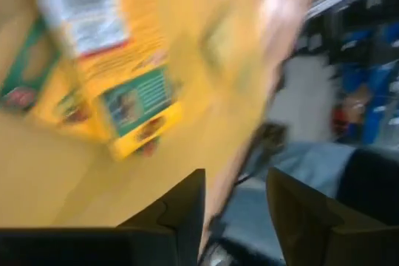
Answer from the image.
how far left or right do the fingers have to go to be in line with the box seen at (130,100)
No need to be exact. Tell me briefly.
Around 8 cm to the left.
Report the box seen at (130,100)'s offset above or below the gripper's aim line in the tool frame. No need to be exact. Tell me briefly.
Should be 2 cm up.
